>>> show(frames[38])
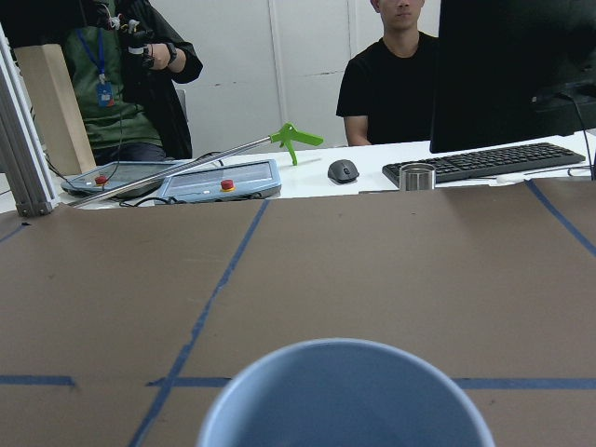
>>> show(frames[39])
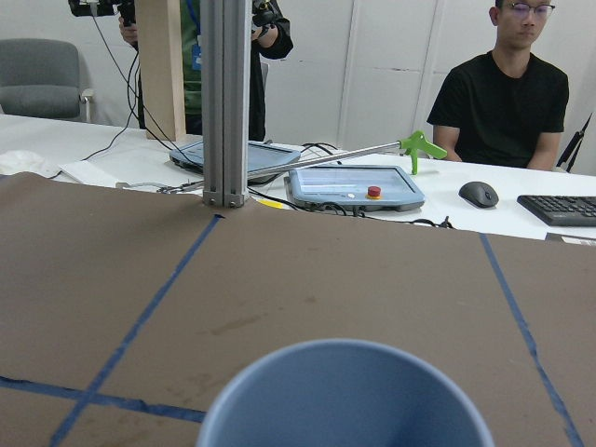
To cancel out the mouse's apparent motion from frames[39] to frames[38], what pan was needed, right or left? Left
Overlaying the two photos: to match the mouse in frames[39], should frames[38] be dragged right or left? Right
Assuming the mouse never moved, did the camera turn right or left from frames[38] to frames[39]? Left
